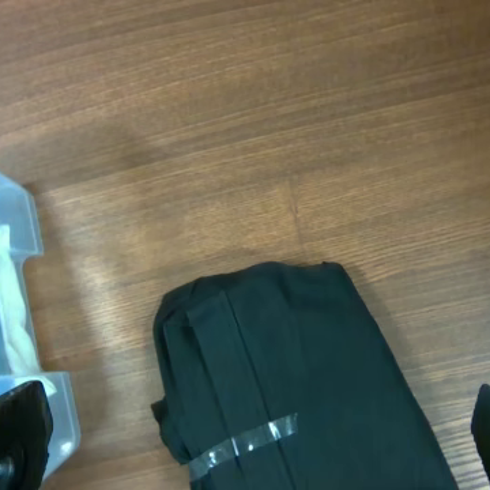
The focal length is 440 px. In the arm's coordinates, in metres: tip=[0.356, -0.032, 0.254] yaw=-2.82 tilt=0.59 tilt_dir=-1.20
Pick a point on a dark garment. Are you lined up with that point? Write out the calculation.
Dark garment: pixel (271, 347)
Going straight down, the gripper lands at: (284, 342)
Gap right in the image ≈ -0.009 m
Gap up in the image ≈ -0.003 m
Image right, in the arm's axes = (cos(yaw), sin(yaw)) = (cos(-2.82), sin(-2.82)) = (-0.949, -0.316)
Image up, in the arm's axes = (-sin(yaw), cos(yaw)) = (0.316, -0.949)
Move = gap right * image right + gap up * image up = -0.009 * (-0.949, -0.316) + (-0.003) * (0.316, -0.949) = (0.008, 0.006) m
Target = tip + move = (0.356, -0.032) + (0.008, 0.006) = (0.364, -0.026) m
Length of the move = sqrt(0.008^2 + 0.006^2) = 0.010 m
Lined up (within 0.02 m)? 0.010 < 0.02, so yes
